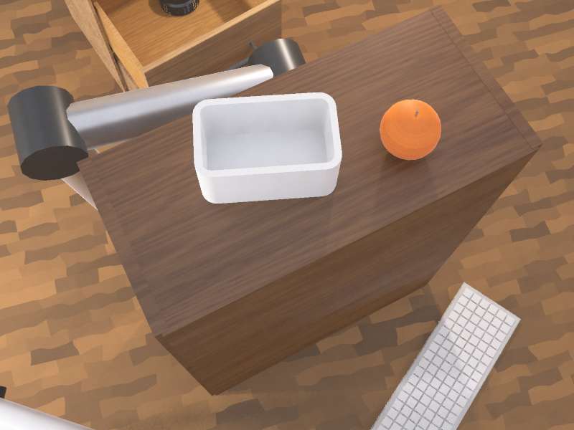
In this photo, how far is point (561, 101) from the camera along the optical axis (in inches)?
57.57

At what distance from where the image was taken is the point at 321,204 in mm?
705

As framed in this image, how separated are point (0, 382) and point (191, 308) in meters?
0.750

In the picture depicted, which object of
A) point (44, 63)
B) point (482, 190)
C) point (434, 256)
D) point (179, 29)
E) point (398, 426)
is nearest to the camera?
point (482, 190)

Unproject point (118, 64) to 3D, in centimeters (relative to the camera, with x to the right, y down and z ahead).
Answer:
(-35.5, -31.9, 134.1)

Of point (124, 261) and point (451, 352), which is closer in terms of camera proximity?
point (124, 261)

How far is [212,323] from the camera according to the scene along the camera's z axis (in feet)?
2.308

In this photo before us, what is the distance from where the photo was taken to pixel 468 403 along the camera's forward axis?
120.1 cm

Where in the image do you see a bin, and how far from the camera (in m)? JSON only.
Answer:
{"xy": [266, 145], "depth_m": 0.727}

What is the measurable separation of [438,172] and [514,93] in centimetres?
85.9

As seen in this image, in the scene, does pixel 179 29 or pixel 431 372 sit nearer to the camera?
pixel 431 372

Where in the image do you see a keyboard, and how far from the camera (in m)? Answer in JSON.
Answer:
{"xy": [450, 365], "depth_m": 1.223}

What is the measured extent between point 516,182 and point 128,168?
37.52 inches

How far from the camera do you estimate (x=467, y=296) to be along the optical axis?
1.274 metres

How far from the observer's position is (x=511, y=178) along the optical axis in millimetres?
799

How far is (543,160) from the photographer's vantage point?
4.612 ft

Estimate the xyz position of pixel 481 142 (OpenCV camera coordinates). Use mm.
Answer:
(225, -83, 736)

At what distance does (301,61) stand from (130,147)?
330mm

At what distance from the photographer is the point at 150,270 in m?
0.675
